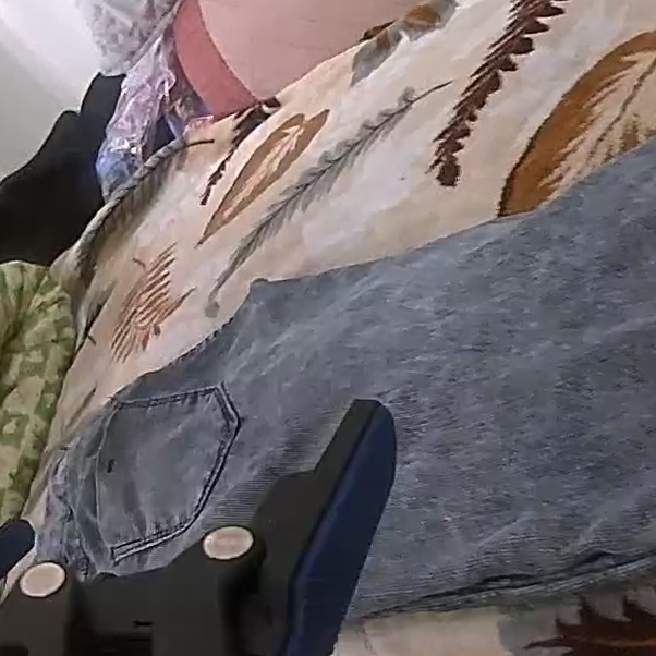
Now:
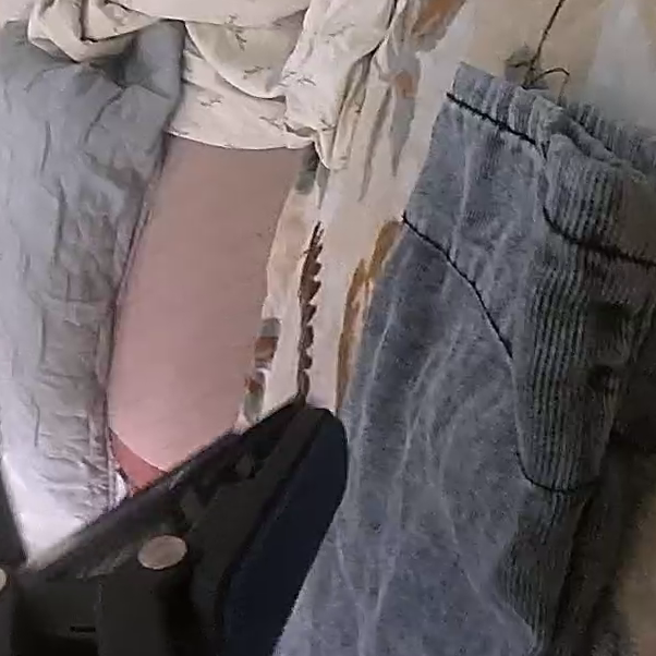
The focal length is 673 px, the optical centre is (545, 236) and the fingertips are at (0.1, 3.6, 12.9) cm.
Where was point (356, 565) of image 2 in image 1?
[564, 289]
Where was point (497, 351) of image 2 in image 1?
out of view
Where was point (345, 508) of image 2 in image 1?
[584, 235]
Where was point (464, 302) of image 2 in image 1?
out of view
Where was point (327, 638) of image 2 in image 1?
[448, 331]
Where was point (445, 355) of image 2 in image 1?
out of view
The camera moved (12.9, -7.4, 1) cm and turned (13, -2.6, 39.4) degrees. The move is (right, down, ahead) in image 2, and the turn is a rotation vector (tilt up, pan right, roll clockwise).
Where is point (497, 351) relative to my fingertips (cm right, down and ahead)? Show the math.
Match in image 1: out of view, so can't triangulate
Estimated depth ~ 18.1 cm
Right of the camera = (x - centre x) * depth / focal length = (497 - 545) * 18.1 / 673 = -1.3 cm
Down from the camera = (y - centre y) * depth / focal length = (351 - 236) * 18.1 / 673 = 3.1 cm
From the fingertips = (right, down, depth) - fingertips = (-1.3, 3.1, 18.1) - (0.1, 3.6, 12.9) = (-1.4, -0.5, 5.2) cm
Between the fingers? no
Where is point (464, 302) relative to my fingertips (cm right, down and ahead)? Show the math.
Match in image 1: out of view, so can't triangulate
Estimated depth ~ 22.0 cm
Right of the camera = (x - centre x) * depth / focal length = (464 - 545) * 22.0 / 673 = -2.6 cm
Down from the camera = (y - centre y) * depth / focal length = (302 - 236) * 22.0 / 673 = 2.2 cm
From the fingertips = (right, down, depth) - fingertips = (-2.6, 2.2, 22.0) - (0.1, 3.6, 12.9) = (-2.7, -1.4, 9.1) cm
Between the fingers? no
